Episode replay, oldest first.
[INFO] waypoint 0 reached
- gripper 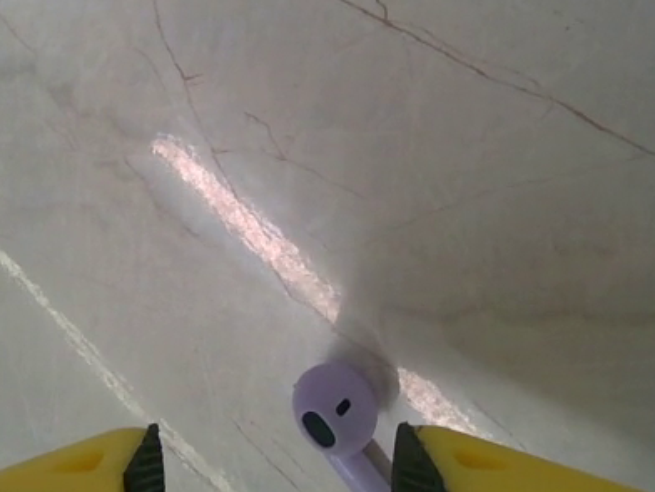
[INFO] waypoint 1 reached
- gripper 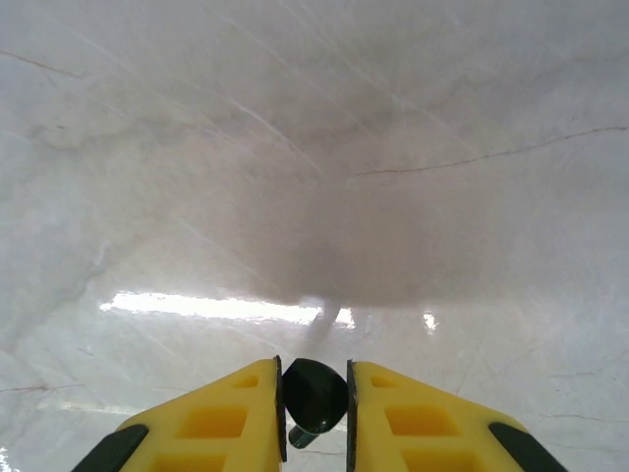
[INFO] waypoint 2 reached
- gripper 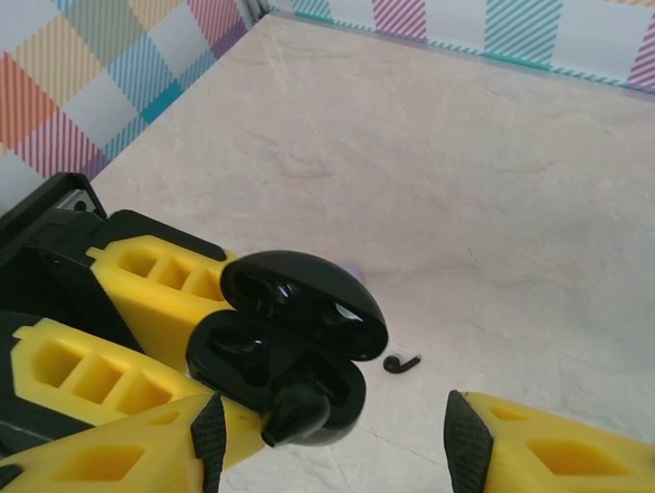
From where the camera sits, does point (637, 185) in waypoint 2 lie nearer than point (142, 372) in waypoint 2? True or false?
False.

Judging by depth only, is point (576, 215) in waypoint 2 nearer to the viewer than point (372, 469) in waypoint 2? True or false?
False.

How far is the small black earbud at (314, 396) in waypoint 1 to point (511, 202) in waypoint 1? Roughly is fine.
7 centimetres.

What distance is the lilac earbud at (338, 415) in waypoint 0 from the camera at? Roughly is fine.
11 centimetres.

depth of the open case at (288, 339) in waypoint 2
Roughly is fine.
12 centimetres.

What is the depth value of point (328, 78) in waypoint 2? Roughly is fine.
63 centimetres.

